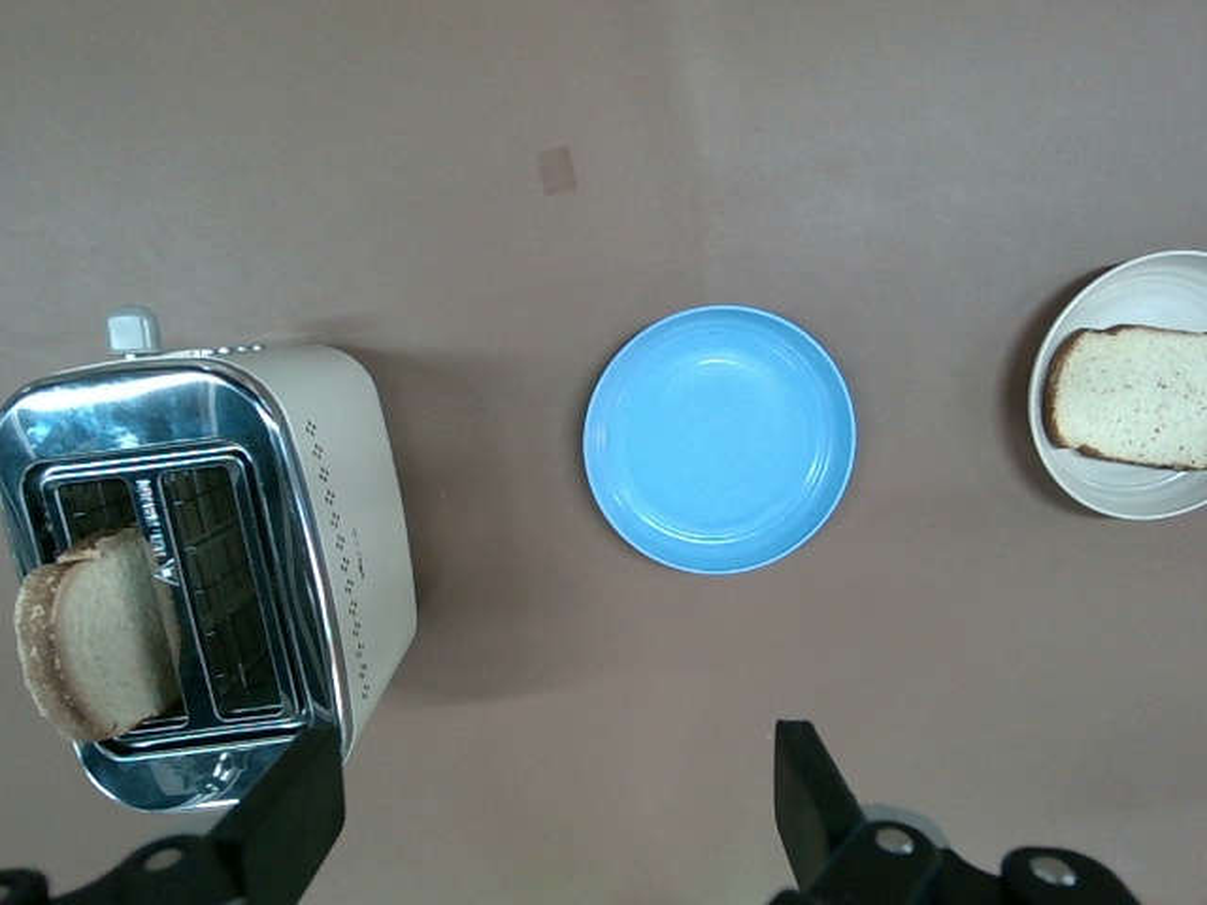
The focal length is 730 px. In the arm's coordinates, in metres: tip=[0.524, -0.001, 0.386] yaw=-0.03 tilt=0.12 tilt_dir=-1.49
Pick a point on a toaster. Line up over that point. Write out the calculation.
Toaster: pixel (246, 457)
Going straight down, the gripper lands at: (587, 437)
Gap right in the picture ≈ -0.169 m
Gap up in the picture ≈ 0.024 m, ignoring height (the point only appears below the landing spot because of the viewpoint)
Picture right, in the arm's axes = (cos(yaw), sin(yaw)) = (cos(-0.03), sin(-0.03)) = (1.000, -0.030)
Picture up, in the arm's axes = (-sin(yaw), cos(yaw)) = (0.030, 1.000)
Move = gap right · picture right + gap up · picture up = -0.169 · (1.000, -0.030) + 0.024 · (0.030, 1.000) = (-0.168, 0.029) m
Goal = tip + move = (0.524, -0.001) + (-0.168, 0.029) = (0.356, 0.028) m
Distance to move = √((-0.168)² + 0.029²) = 0.170 m
Lined up to begin with (within 0.02 m)? 0.170 ≥ 0.02, so no
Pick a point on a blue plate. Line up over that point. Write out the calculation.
Blue plate: pixel (719, 438)
Going straight down, the gripper lands at: (587, 437)
Gap right in the picture ≈ 0.098 m
Gap up in the picture ≈ -0.006 m
Picture right, in the arm's axes = (cos(yaw), sin(yaw)) = (cos(-0.03), sin(-0.03)) = (1.000, -0.030)
Picture up, in the arm's axes = (-sin(yaw), cos(yaw)) = (0.030, 1.000)
Move = gap right · picture right + gap up · picture up = 0.098 · (1.000, -0.030) + (-0.006) · (0.030, 1.000) = (0.098, -0.009) m
Goal = tip + move = (0.524, -0.001) + (0.098, -0.009) = (0.622, -0.010) m
Distance to move = √(0.098² + (-0.009)²) = 0.098 m
Lined up to begin with (within 0.02 m)? 0.098 ≥ 0.02, so no
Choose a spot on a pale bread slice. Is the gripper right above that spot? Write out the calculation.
Pale bread slice: pixel (99, 630)
Going straight down, the gripper lands at: (587, 437)
Gap right in the picture ≈ -0.240 m
Gap up in the picture ≈ -0.056 m
Picture right, in the arm's axes = (cos(yaw), sin(yaw)) = (cos(-0.03), sin(-0.03)) = (1.000, -0.030)
Picture up, in the arm's axes = (-sin(yaw), cos(yaw)) = (0.030, 1.000)
Move = gap right · picture right + gap up · picture up = -0.240 · (1.000, -0.030) + (-0.056) · (0.030, 1.000) = (-0.242, -0.049) m
Goal = tip + move = (0.524, -0.001) + (-0.242, -0.049) = (0.282, -0.050) m
Distance to move = √((-0.242)² + (-0.049)²) = 0.247 m
Lined up (within 0.02 m)? 0.247 ≥ 0.02, so no
